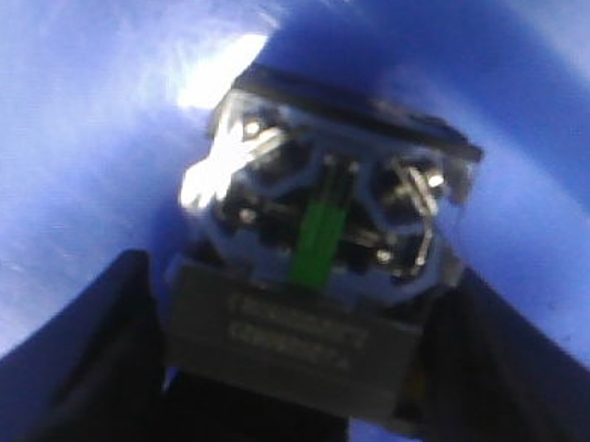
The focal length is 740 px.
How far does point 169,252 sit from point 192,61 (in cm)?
3.3

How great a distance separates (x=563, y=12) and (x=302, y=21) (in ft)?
0.13

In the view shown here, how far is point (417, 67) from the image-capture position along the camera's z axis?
0.12 m

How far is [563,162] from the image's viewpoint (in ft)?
0.38

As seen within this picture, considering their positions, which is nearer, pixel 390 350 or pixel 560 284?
pixel 390 350

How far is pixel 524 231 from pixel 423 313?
0.090 ft

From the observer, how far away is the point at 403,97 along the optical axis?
0.383 ft

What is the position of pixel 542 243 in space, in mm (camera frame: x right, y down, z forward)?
(41, 4, 123)

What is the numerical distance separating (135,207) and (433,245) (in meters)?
0.05

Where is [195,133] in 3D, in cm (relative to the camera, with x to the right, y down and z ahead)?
(-1.6, -1.4, 12.1)

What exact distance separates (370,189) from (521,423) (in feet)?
0.12

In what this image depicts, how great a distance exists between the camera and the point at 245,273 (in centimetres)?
10.4

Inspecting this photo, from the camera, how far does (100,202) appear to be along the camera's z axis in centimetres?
12.6

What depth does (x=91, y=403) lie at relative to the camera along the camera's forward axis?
8.4 centimetres

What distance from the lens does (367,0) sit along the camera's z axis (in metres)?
0.11

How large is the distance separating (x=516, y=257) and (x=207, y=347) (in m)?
0.05

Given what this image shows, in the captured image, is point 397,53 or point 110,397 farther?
point 397,53

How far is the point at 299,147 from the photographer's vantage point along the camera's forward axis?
10.1 centimetres

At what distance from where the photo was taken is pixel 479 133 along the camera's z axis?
117 millimetres

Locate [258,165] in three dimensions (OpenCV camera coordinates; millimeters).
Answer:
(-5, -8, 102)

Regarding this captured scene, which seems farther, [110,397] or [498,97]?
[498,97]
